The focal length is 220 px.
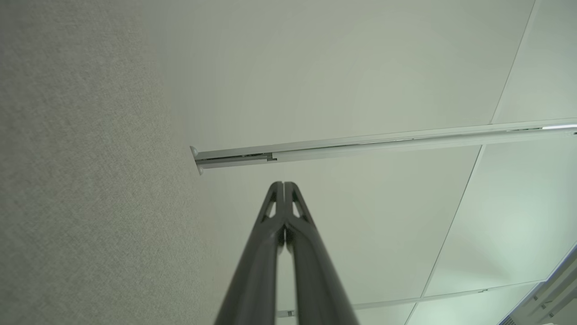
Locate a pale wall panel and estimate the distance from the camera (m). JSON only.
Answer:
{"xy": [342, 67], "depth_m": 0.640}

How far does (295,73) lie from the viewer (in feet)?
2.091

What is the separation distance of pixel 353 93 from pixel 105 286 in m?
0.703

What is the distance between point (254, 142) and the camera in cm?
73.7

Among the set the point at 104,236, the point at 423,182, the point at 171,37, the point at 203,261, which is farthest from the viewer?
the point at 423,182

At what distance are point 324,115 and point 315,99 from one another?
0.197ft

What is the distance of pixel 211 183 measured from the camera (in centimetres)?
80.1

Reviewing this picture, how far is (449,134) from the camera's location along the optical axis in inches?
30.50

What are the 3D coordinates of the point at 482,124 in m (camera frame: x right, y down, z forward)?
(0.689, -0.169, 0.766)

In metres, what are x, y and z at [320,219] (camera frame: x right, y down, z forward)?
(0.130, 0.199, 0.923)

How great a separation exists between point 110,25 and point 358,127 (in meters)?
0.670

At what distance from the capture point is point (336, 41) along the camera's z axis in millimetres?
605

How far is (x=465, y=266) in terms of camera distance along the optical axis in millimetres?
1149

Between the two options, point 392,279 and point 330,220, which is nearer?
point 330,220

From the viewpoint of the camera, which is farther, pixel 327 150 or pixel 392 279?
pixel 392 279

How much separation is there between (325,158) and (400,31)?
43.1cm

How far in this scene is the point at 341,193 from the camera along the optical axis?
86.8 cm

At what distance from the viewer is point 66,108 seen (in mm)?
155
